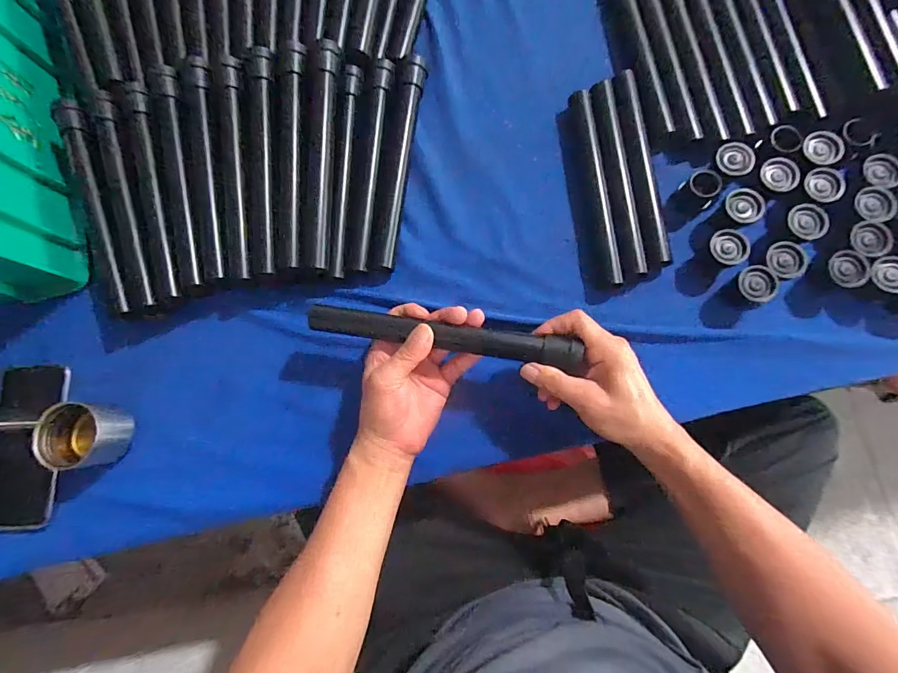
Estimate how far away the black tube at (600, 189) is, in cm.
43.6
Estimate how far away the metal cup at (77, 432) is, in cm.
40.8
